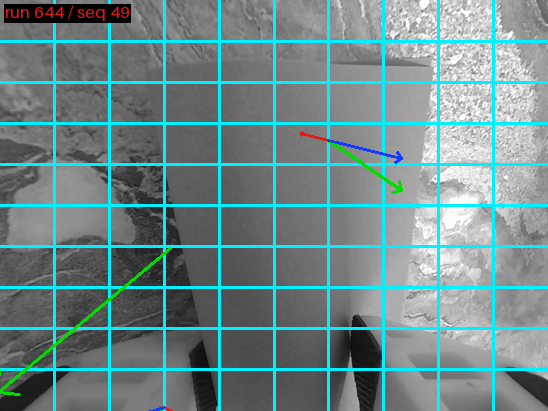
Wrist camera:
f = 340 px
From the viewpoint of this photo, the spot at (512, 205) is 6 inches away.
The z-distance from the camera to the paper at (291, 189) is 3 inches.
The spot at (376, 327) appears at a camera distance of 3 inches.
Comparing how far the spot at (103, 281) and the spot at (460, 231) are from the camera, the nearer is the spot at (103, 281).
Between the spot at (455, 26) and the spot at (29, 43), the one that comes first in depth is the spot at (29, 43).
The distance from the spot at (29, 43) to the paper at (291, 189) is 2 inches.
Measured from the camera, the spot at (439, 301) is 6 inches away.
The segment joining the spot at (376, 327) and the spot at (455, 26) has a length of 4 inches.
